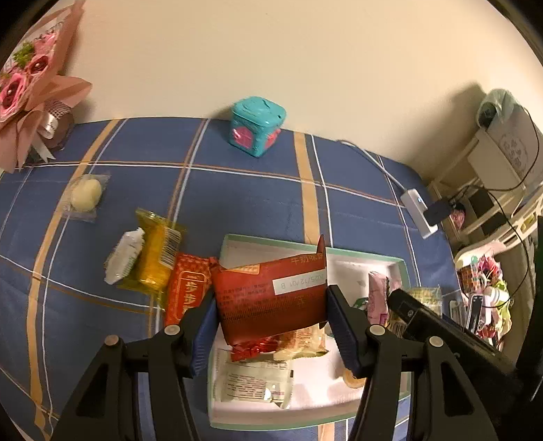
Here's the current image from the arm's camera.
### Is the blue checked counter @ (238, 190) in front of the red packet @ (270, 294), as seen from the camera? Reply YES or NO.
NO

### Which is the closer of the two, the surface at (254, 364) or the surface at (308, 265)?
The surface at (308, 265) sits closer.

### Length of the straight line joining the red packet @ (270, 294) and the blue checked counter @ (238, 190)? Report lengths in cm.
Somewhere around 24.8cm.

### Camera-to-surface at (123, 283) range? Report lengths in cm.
About 18.1cm.

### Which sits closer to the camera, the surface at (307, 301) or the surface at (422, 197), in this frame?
Closer: the surface at (307, 301)

